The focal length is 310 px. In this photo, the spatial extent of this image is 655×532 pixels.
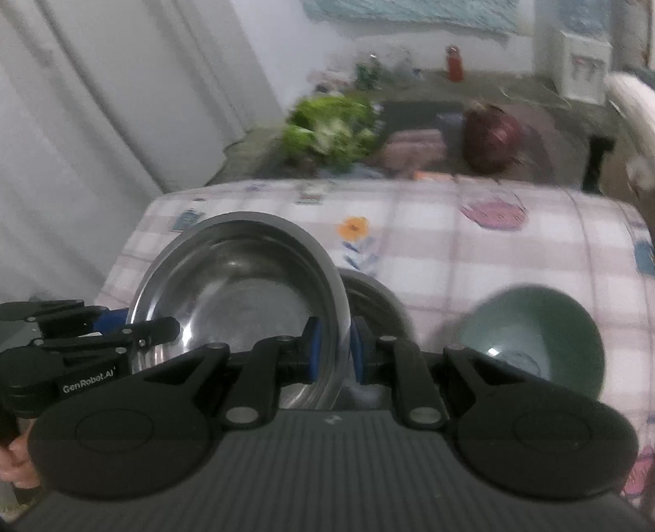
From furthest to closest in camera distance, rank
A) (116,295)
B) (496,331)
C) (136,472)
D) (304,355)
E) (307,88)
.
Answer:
(307,88) > (116,295) > (496,331) > (304,355) > (136,472)

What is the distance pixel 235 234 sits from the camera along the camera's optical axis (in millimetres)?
184

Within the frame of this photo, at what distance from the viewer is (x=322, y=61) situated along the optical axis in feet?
5.494

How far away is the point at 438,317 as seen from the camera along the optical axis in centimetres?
25.9

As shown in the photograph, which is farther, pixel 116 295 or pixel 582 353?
pixel 116 295

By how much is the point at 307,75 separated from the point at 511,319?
1886 millimetres

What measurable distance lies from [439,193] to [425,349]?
0.189 m

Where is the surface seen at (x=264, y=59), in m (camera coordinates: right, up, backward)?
(-0.332, 1.059, -1.323)

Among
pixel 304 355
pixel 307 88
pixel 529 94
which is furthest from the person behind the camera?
pixel 307 88

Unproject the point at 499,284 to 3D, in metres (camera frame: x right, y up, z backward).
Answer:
(0.157, -0.019, -0.254)

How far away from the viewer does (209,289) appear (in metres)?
0.200

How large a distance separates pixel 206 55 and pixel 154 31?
1.106 feet

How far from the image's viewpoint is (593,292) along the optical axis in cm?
21.1

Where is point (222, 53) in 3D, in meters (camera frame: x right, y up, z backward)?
(-0.555, 1.097, -1.267)

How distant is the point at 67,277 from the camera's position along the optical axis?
3.160 feet

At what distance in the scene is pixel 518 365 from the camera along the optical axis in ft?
0.670

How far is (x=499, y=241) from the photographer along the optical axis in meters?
0.279

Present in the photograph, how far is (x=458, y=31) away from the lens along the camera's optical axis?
122.3 cm

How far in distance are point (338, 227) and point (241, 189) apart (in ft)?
0.691

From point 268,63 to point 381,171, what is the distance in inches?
52.30

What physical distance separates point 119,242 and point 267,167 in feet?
3.255

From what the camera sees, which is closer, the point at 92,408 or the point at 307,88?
the point at 92,408

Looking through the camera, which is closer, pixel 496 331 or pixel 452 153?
pixel 496 331
